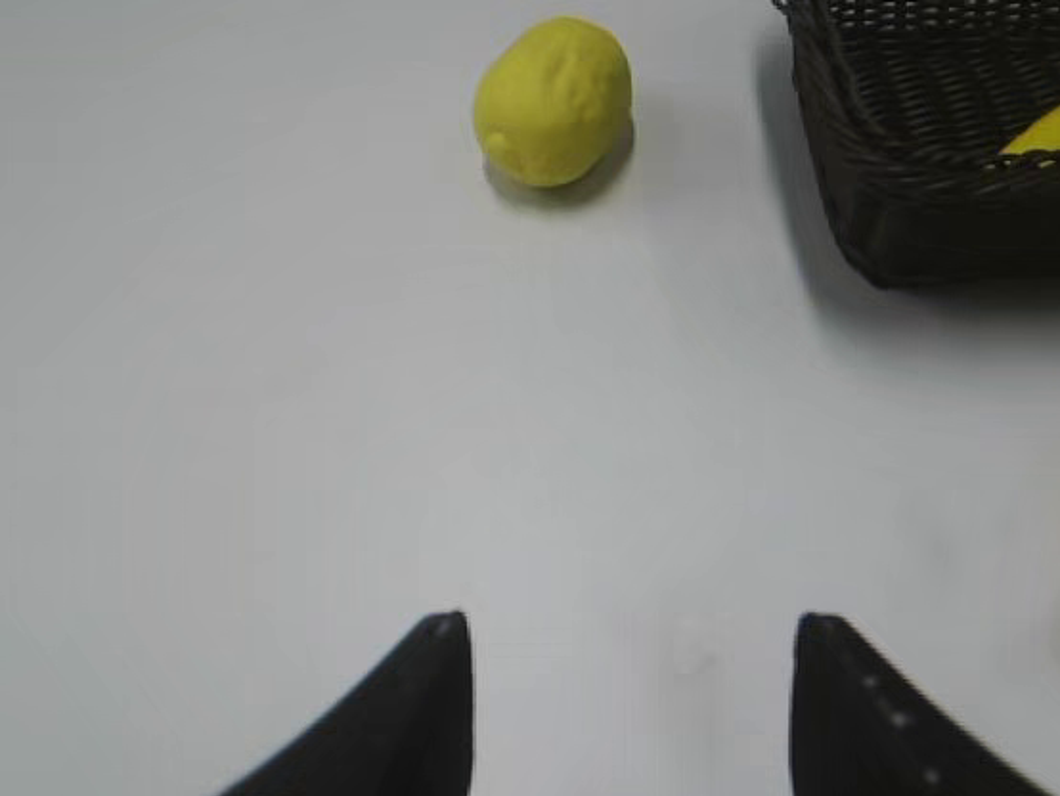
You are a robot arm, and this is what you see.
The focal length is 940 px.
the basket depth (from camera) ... 32.0 cm
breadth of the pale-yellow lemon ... 7.3 cm
